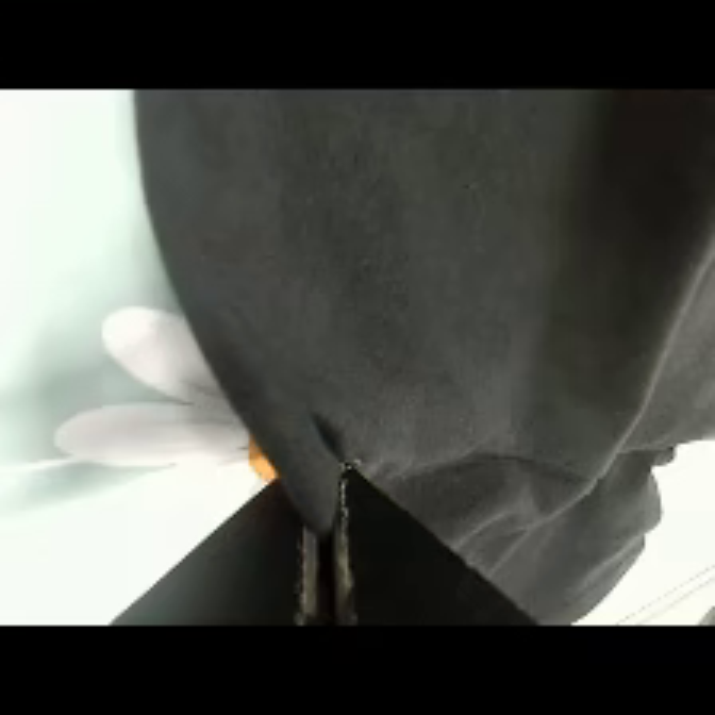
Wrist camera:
Work out how far the spot at pixel x=126, y=467 is from the camera's viewpoint. Answer in inches.
5.8 inches.
If I'm looking through this camera, how far away is the spot at pixel x=199, y=458? Answer in inches.
6.2 inches.
Out of the spot at pixel x=145, y=403 and the spot at pixel x=84, y=129, which one is the farther away?
The spot at pixel x=145, y=403.
What's the range from the camera to the spot at pixel x=103, y=403? Answer in inches.
5.3 inches.
How far into the scene is the spot at pixel x=110, y=435, counting from the camera? Answer in inches.
5.5 inches.
how far away is the spot at pixel x=113, y=525 from the camera in this shot
Answer in inches.
6.0 inches.
Taking depth into account, what's the distance between the spot at pixel x=84, y=129 and the spot at pixel x=113, y=525? Answer in inches.
3.1 inches.
